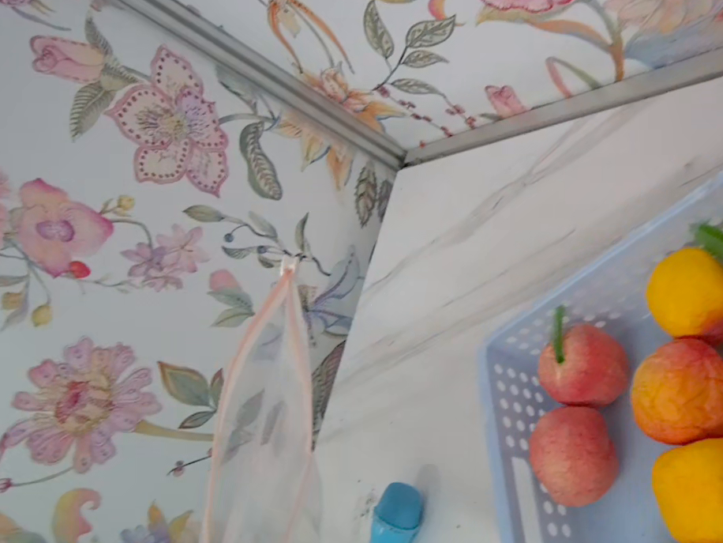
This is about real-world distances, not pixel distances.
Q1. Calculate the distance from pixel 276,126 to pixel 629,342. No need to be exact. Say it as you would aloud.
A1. Six hundred twenty-six millimetres

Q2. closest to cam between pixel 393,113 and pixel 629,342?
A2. Pixel 629,342

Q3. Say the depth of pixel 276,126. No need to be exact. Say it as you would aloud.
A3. Eight hundred fifty-eight millimetres

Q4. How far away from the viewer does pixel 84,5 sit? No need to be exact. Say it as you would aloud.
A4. Seven hundred sixty-four millimetres

